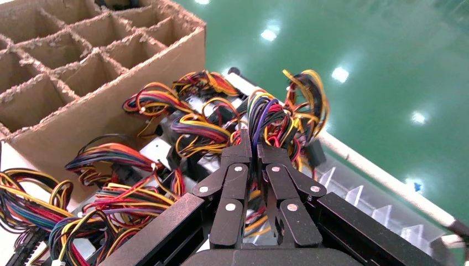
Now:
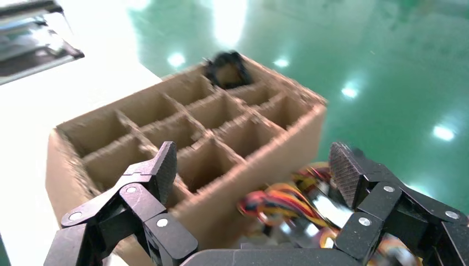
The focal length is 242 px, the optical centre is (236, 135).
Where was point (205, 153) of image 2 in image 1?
[92, 65]
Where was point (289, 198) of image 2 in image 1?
[161, 93]
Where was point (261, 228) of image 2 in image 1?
[151, 128]
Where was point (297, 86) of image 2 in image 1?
[181, 11]
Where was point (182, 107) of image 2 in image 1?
[64, 25]
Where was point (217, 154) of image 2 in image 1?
[105, 66]
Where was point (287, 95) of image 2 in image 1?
[172, 18]
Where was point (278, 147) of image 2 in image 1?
[159, 60]
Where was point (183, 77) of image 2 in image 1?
out of view
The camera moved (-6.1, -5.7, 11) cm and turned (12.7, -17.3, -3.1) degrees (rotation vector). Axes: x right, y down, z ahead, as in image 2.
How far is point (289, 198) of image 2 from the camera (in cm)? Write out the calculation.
Match in image 1: (161, 93)
Lens distortion: small
Without the rotation = (161, 93) rotated by (-12.7, 17.3, 3.1) degrees = (238, 146)
Shift in y = 146 - 198 = -52 px
Pixels from centre = 146 - 135 = 11 px
Depth = (focal length · move down - pixels from centre · move ahead) / shift = (242 · (-5.7) - 11 · 11) / (-52) = (-1379.4 - 121) / (-52) = -1500.4 / (-52) = 28.9 cm
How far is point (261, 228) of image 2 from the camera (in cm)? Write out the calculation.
Match in image 1: (151, 128)
Lens distortion: small
Without the rotation = (151, 128) rotated by (-12.7, 17.3, 3.1) degrees = (226, 179)
Shift in y = 179 - 228 = -49 px
Pixels from centre = 179 - 135 = 44 px
Depth = (focal length · move down - pixels from centre · move ahead) / shift = (242 · (-5.7) - 44 · 11) / (-49) = (-1379.4 - 484) / (-49) = -1863.4 / (-49) = 38.0 cm
